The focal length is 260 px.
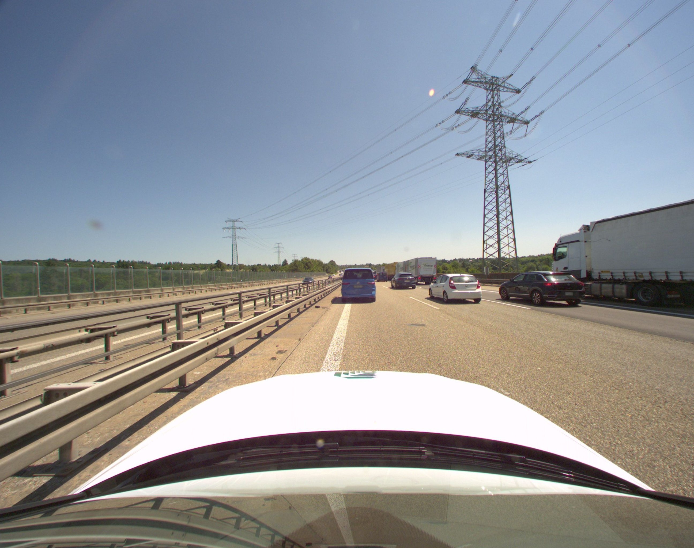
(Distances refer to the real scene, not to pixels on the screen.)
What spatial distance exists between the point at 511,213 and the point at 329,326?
8116 cm

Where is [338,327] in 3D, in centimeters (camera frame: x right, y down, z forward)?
(-38, 155, 747)

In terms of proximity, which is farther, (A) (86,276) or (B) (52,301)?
(A) (86,276)

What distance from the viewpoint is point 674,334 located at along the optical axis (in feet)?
19.7

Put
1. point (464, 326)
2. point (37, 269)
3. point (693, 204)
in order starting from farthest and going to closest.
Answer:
point (37, 269), point (693, 204), point (464, 326)

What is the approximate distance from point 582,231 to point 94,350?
20433 mm

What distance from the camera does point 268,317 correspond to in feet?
18.7

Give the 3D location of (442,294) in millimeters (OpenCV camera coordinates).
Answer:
(4827, 1159, 13755)

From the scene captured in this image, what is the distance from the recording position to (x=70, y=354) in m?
5.72

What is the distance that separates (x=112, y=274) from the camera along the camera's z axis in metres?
25.3

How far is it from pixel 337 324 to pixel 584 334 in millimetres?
6231

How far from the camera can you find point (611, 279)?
1330cm

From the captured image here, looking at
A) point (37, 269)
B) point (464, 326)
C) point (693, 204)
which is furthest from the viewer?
point (37, 269)

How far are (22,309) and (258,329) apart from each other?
23697 millimetres

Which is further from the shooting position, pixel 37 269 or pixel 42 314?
pixel 37 269

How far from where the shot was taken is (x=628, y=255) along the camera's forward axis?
11.6 meters

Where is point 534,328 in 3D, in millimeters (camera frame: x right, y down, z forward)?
(4867, 1481, 6925)

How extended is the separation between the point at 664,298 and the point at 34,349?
59.2 ft

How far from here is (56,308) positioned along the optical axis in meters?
20.4

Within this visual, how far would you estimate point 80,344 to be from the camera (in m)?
4.44

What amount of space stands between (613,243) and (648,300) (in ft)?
9.48

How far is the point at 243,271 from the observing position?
182 feet

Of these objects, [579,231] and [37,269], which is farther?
[37,269]
